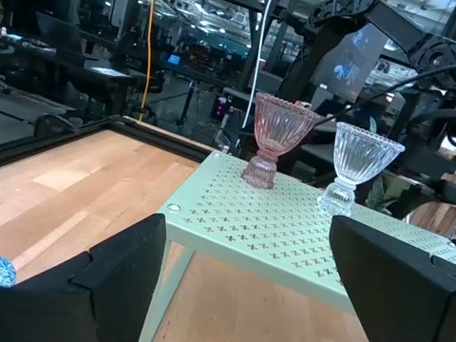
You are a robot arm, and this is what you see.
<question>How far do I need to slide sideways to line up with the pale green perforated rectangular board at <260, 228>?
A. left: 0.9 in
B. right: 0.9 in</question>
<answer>B.</answer>
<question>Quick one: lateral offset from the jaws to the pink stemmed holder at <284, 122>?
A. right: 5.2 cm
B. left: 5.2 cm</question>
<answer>A.</answer>
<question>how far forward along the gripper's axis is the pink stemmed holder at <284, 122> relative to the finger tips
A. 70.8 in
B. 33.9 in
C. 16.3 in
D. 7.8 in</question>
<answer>D.</answer>
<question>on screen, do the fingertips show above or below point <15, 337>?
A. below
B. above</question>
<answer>B.</answer>
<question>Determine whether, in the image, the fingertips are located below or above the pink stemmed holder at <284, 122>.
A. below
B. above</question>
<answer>A.</answer>
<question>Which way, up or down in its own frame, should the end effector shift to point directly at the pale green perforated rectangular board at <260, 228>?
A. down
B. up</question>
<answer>A.</answer>
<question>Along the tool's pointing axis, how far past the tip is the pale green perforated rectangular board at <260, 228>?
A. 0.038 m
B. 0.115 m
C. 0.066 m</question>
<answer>B.</answer>
